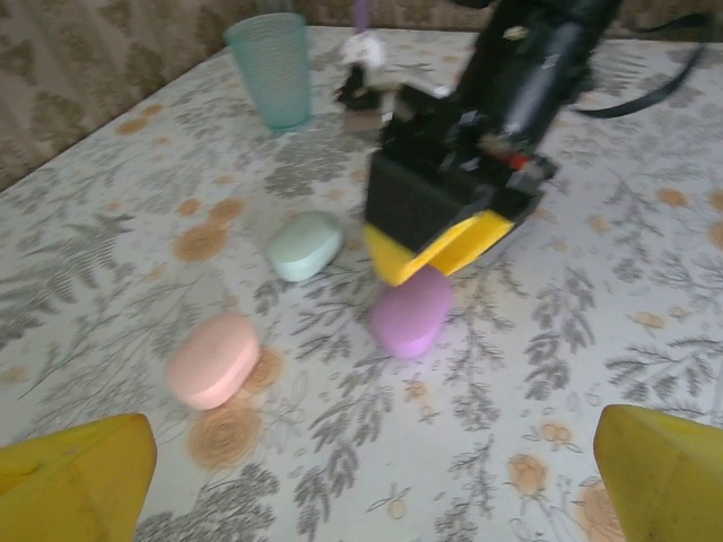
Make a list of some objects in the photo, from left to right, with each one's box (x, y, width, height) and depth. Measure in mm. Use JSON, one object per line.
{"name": "pink soap bar", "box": [166, 313, 94, 97], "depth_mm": 253}
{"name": "teal plastic cup", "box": [224, 12, 88, 119], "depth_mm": 404}
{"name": "mint green soap bar", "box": [267, 211, 76, 71], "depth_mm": 310}
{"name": "small figurine", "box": [336, 0, 49, 132], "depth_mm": 266}

